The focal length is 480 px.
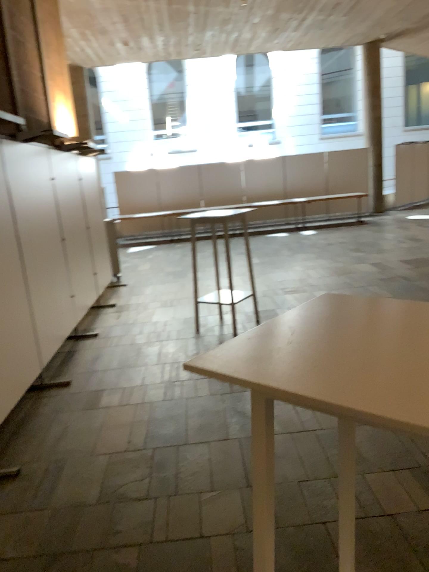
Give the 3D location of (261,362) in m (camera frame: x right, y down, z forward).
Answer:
(0.09, 0.16, 0.93)

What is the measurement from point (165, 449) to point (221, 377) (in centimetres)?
205

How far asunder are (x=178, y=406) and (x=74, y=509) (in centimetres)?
107

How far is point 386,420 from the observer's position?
2.29ft

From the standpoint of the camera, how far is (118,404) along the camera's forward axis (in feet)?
11.2

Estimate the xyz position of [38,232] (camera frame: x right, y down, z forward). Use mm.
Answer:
(-1560, -421, 4266)

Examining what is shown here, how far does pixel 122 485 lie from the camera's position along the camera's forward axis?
2492 millimetres

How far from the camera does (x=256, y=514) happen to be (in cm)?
104

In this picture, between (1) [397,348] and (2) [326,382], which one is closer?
(2) [326,382]

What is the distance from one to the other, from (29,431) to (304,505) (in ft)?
6.14

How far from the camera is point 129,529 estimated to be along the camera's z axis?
2168 mm

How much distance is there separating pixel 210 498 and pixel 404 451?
3.50 ft

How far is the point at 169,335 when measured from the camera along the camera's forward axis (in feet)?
15.6

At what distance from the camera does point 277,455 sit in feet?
8.50

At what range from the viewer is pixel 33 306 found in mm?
3936

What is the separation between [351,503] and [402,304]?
34.3 inches

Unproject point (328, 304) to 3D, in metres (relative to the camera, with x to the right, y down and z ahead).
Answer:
(0.30, 0.06, 1.26)

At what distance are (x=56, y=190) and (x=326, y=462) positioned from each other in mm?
3780

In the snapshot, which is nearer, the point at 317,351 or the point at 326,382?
the point at 326,382

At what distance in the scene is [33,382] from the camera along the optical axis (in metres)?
3.84
